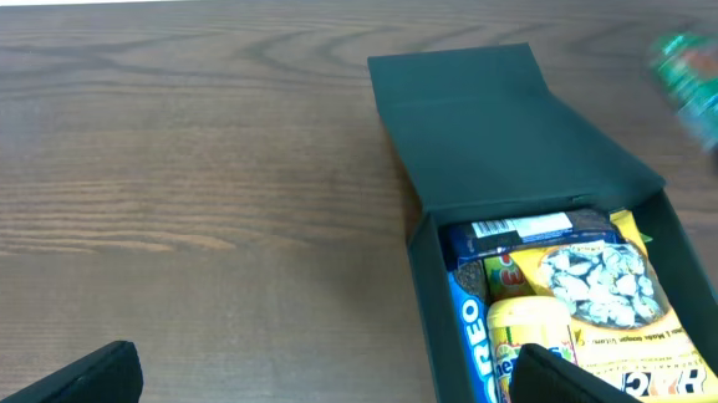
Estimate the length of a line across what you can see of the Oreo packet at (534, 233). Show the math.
Physical size ~ 13.1 cm
Edge pixels: (450, 245), (610, 223)
Apparent size = sqrt((610 - 450)**2 + (245 - 223)**2) = 162 px
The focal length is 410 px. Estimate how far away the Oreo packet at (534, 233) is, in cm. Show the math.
Distance from the camera = focal length * physical size / apparent size = 410 * 13.1 / 162 = 33.2 cm
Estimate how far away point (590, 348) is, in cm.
29.2
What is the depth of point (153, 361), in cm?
34.9
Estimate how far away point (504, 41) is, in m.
0.495
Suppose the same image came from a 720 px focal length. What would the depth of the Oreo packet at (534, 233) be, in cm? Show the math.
Distance from the camera = focal length * physical size / apparent size = 720 * 13.1 / 162 = 58.2 cm
